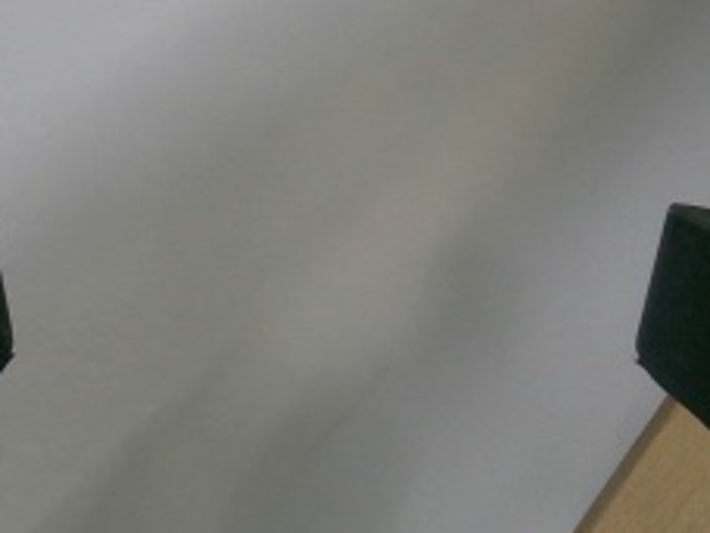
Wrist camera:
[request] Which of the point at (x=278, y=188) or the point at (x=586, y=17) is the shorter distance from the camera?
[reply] The point at (x=278, y=188).
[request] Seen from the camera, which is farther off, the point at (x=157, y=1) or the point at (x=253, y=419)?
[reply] The point at (x=157, y=1).
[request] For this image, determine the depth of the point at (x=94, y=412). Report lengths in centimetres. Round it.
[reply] 13 cm.
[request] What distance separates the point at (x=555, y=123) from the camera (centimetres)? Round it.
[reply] 18 cm.
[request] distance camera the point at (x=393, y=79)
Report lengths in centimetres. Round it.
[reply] 18 cm.
